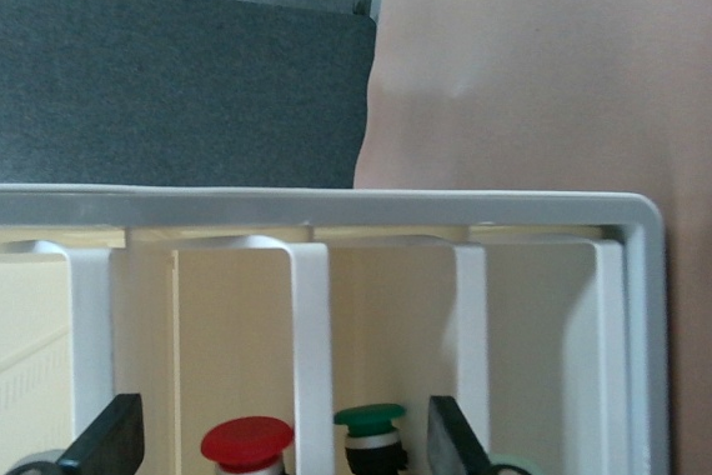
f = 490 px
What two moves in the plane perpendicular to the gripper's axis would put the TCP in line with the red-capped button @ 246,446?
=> Left 1.9 cm, then down 3.0 cm.
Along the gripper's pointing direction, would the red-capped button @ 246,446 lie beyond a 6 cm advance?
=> No.
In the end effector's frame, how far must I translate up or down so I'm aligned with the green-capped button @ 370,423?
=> Down 3.7 cm.
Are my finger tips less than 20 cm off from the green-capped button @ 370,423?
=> Yes.
